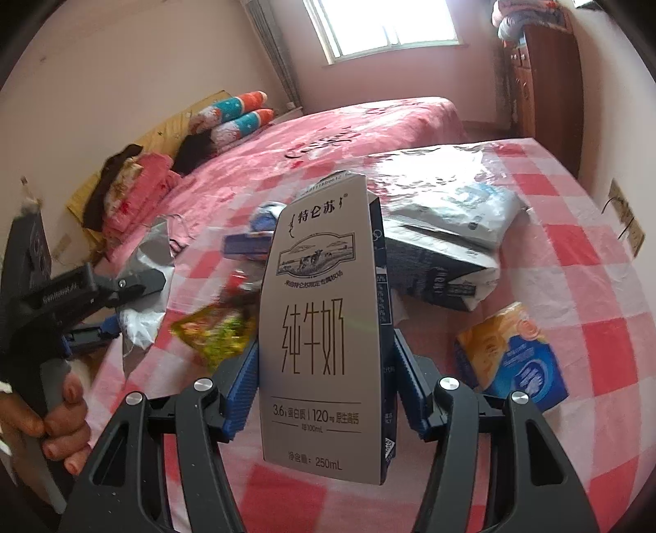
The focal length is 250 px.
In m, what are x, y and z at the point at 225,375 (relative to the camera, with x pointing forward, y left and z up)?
(0.083, 0.039, -0.039)

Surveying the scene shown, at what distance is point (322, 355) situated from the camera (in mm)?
92

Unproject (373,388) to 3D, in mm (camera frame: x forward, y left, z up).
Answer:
(80, -15, -40)

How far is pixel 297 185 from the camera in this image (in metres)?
0.399

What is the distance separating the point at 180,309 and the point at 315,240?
0.798ft

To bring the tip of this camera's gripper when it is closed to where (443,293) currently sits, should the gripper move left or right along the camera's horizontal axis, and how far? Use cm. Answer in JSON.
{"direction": "right", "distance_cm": 6.0}

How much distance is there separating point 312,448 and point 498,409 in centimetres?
7.1

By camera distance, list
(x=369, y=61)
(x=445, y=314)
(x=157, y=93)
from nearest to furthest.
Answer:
1. (x=445, y=314)
2. (x=157, y=93)
3. (x=369, y=61)

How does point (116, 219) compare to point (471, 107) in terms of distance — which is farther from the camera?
point (471, 107)

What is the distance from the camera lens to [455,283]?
12.4 cm

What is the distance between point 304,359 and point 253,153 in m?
1.376

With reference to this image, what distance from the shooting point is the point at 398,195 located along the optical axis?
28.0 cm

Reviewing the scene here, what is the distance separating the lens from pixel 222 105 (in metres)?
1.584

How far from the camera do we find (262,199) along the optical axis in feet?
1.352

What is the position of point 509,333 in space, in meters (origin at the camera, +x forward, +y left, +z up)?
(0.113, -0.100, -0.035)

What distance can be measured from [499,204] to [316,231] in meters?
0.161

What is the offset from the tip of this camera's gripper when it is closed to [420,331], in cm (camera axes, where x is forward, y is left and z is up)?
(2.8, -5.8, -0.4)

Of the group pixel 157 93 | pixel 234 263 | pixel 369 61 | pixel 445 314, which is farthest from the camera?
pixel 369 61

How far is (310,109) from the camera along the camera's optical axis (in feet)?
8.418

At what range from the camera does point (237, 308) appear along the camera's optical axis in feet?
0.634

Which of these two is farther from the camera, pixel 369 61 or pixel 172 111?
pixel 369 61

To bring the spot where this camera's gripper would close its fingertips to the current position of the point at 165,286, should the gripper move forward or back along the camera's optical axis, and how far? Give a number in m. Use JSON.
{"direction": "forward", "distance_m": 0.029}

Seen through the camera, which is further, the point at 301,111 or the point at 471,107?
the point at 301,111

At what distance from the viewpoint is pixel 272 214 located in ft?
0.911

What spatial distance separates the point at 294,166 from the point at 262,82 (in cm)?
252.3

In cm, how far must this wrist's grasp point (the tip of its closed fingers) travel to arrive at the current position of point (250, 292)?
9.1

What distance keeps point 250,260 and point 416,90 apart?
252.3cm
